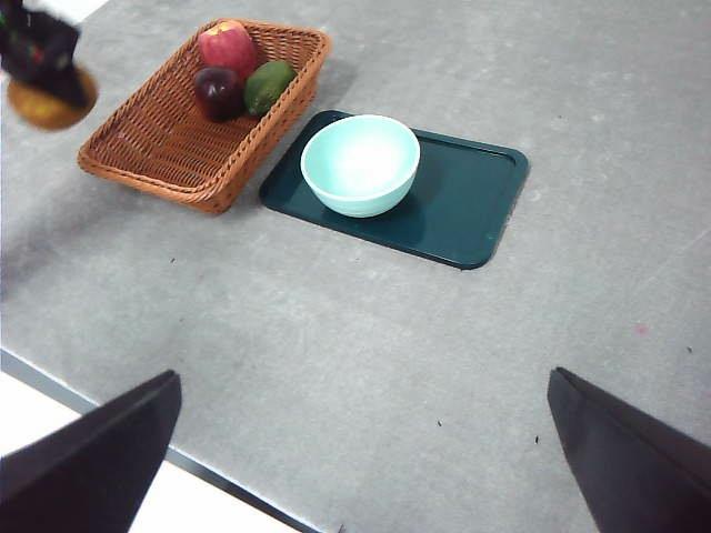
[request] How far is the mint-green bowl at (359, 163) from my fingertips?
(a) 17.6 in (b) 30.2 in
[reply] a
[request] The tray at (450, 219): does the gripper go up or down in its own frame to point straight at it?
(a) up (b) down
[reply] b
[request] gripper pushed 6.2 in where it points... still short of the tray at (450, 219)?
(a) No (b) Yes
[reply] b
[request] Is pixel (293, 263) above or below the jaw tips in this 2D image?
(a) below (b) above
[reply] b
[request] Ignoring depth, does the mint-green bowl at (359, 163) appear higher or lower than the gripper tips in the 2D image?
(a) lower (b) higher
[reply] b
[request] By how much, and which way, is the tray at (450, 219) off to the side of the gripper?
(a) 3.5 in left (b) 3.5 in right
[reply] b
